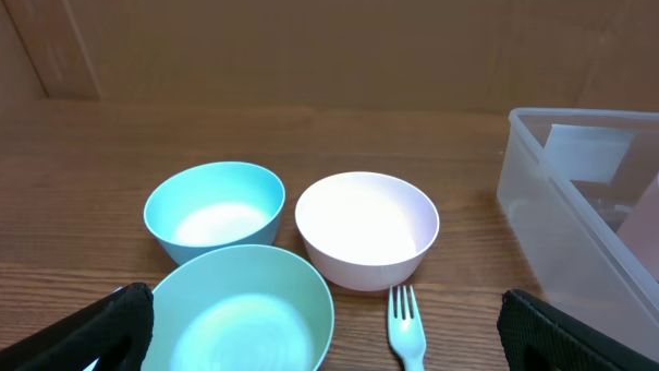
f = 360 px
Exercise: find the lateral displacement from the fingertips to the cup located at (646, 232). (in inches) 9.8in to the right
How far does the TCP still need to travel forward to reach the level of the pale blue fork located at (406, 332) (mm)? about 102mm
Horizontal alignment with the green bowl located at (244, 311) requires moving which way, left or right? left
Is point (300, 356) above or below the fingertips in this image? below
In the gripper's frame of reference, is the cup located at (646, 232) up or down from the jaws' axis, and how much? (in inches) 3.5in down
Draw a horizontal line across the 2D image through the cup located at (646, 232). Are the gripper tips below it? yes
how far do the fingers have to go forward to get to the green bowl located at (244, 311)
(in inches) about 4.8in
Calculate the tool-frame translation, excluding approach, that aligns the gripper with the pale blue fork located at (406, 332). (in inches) 2.2in to the right / 5.3in down
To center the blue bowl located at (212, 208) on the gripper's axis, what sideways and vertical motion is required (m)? 0.118m to the left / 0.116m down
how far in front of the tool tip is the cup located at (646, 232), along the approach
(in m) about 0.157m
